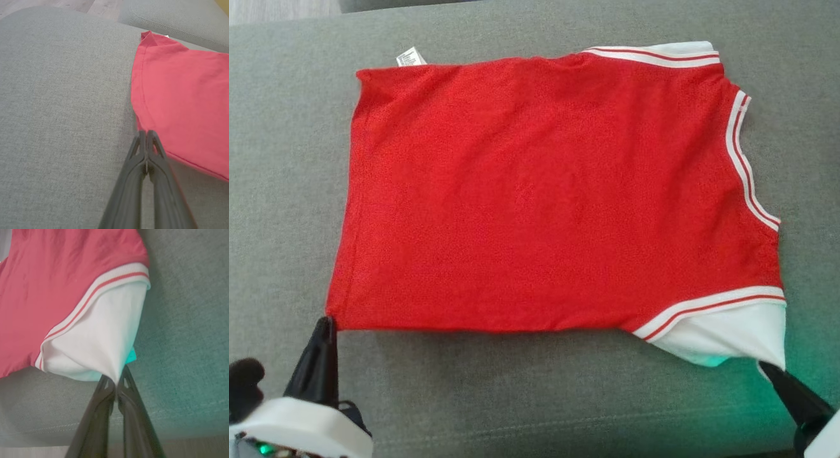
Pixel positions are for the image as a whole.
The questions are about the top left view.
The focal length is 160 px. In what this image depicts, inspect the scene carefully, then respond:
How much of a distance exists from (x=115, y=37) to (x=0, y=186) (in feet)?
0.983

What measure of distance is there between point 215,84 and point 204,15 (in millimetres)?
513

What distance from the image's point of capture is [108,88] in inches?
9.20

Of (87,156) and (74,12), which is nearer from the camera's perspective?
(87,156)

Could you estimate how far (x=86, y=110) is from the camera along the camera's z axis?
0.685 feet

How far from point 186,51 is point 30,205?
1.209 feet

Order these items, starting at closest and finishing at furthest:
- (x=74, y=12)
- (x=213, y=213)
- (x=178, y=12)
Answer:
(x=213, y=213), (x=74, y=12), (x=178, y=12)

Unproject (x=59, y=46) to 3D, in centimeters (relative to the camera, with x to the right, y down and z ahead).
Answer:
(-8.9, -11.4, 28.6)

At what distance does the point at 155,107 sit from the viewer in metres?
0.216

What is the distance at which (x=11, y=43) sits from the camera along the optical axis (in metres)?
0.282

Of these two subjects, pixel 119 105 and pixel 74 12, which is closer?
pixel 119 105

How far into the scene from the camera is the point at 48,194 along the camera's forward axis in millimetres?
157

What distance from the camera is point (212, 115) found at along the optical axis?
0.221m

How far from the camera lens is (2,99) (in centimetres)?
21.0

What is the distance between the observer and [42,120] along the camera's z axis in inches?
7.75

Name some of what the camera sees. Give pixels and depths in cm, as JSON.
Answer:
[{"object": "garment", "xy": [222, 121], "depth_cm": 21.6}]

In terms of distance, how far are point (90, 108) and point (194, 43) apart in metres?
0.523

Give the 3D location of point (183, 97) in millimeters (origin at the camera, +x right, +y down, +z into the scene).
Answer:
(110, -28, 236)
